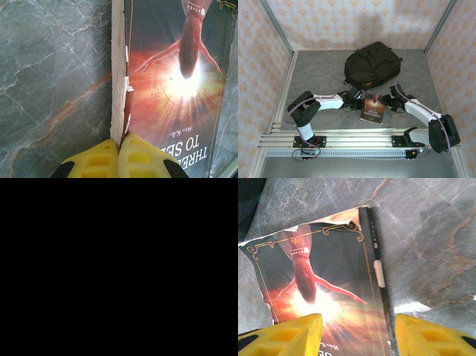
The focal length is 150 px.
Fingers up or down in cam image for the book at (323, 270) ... up
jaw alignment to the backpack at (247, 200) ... left by 11.3 centimetres and up by 6.8 centimetres
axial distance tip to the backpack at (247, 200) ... 9.2 centimetres
